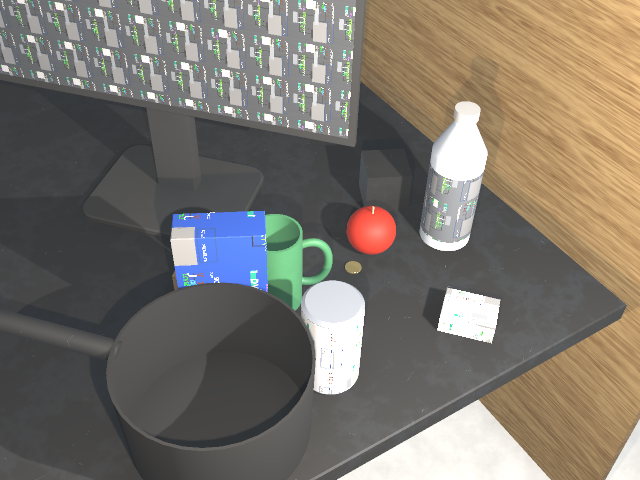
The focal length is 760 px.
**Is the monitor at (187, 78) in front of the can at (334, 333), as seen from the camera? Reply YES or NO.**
NO

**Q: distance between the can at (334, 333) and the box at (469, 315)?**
Just about 20.6 cm.

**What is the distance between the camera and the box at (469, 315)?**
The box at (469, 315) sits about 89.2 cm away.

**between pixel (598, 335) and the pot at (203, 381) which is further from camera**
It's pixel (598, 335).

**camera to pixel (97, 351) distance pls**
Approximately 73.9 cm.

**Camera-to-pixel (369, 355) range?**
Around 88.2 cm.

